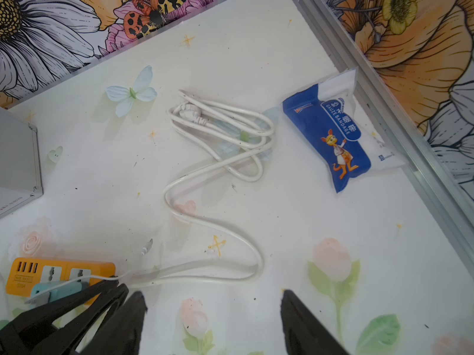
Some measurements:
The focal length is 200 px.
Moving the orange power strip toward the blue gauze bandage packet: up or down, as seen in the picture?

up

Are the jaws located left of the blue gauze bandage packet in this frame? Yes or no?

Yes.

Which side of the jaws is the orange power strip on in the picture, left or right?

left

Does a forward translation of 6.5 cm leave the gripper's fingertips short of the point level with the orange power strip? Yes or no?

Yes.

